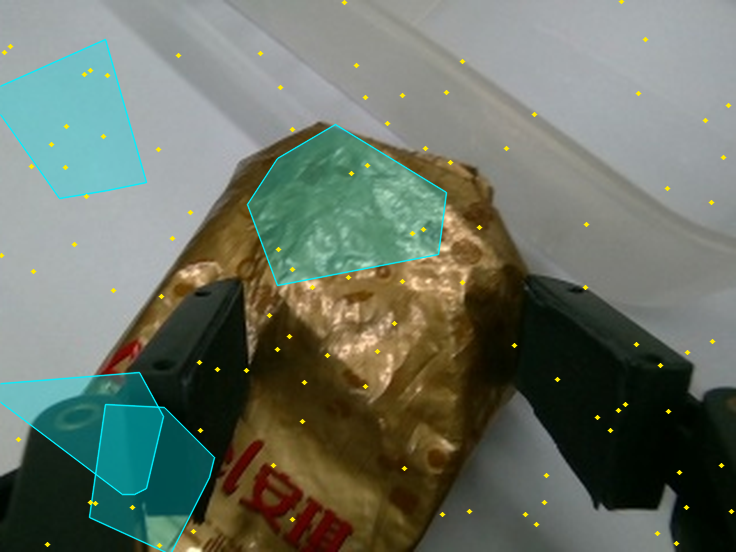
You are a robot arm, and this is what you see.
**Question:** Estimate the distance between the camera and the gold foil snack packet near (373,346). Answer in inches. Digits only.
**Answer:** 3.9

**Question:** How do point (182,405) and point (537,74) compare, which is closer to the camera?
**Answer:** point (182,405)

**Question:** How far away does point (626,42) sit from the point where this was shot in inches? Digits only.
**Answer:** 5.9

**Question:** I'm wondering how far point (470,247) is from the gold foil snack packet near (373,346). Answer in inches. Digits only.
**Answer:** 1.1

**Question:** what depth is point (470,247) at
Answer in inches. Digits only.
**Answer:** 4.1

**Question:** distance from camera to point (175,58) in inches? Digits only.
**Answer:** 6.8

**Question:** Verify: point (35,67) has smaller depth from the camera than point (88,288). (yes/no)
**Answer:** no

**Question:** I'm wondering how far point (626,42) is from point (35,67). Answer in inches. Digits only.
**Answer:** 8.0

